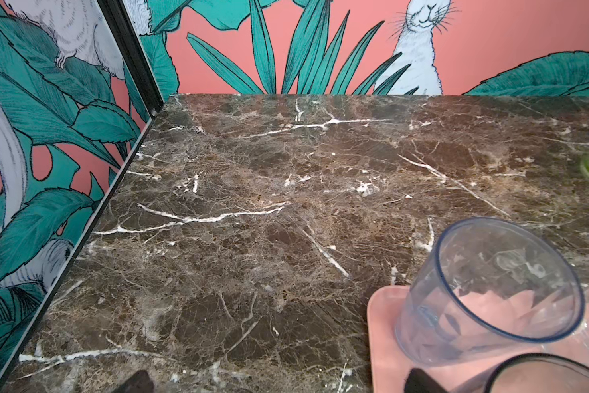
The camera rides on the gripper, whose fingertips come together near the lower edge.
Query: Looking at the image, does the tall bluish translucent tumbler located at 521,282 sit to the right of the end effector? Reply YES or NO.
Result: YES
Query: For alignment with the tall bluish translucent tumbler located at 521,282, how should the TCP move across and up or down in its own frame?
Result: 184 mm right, 34 mm down
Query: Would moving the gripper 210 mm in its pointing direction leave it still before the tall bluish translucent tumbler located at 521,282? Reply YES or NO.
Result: NO
